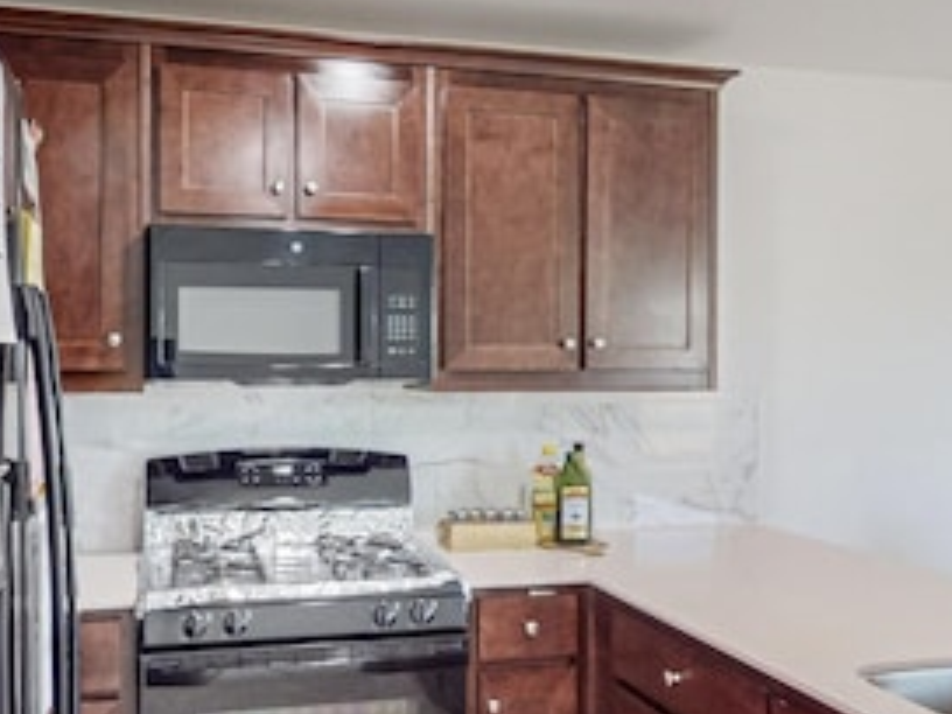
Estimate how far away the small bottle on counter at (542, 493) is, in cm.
338.7
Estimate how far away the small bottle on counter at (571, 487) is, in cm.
332.4
